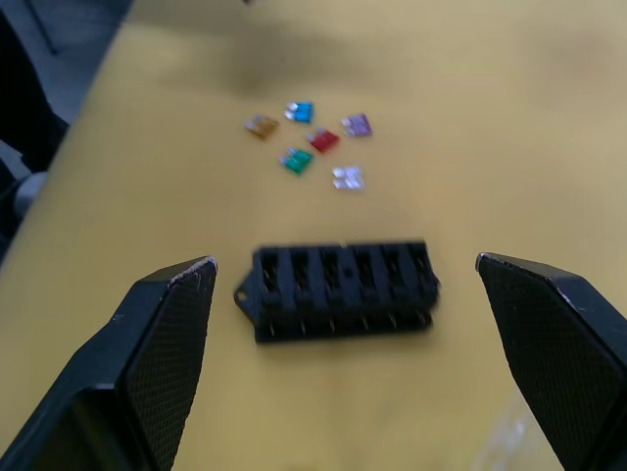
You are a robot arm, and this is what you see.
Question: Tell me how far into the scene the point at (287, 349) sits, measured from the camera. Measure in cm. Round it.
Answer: About 20 centimetres.

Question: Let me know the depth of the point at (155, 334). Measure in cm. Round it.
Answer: About 6 centimetres.

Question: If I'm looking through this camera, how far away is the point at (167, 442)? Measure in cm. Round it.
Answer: About 7 centimetres.

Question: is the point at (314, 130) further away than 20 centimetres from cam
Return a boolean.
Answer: True

